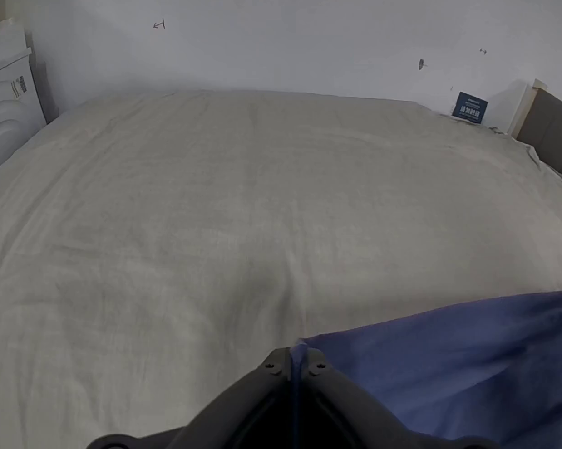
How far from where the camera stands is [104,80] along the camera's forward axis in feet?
2.635

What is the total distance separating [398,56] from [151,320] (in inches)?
41.99

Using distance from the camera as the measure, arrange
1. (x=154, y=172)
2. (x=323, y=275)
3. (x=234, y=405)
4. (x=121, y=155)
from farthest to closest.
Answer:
(x=121, y=155) → (x=154, y=172) → (x=323, y=275) → (x=234, y=405)

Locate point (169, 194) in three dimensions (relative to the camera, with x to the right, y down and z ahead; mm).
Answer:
(-176, -48, 382)

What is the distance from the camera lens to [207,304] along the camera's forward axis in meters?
0.265

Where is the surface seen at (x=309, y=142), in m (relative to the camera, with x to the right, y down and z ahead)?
(0.058, -0.175, 0.525)

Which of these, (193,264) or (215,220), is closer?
(193,264)

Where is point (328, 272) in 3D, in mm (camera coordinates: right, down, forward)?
(57, 58, 301)

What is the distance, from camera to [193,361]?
222mm

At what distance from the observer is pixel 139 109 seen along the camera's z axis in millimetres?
666

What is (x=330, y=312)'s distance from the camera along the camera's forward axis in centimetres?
26.7

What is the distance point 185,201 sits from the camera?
37.2cm

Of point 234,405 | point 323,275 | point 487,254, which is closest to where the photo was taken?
point 234,405

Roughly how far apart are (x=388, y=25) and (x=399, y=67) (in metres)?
0.173

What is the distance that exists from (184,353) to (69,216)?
31.7 cm

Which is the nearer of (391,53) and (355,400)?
(355,400)

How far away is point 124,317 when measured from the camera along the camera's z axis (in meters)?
0.243

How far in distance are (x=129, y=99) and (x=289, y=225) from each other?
83.8cm

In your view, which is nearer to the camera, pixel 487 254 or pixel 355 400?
pixel 355 400

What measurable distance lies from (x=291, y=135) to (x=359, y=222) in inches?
10.94

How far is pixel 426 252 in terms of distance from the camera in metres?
0.331

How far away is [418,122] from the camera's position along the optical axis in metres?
0.704

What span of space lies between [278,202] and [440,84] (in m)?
0.950
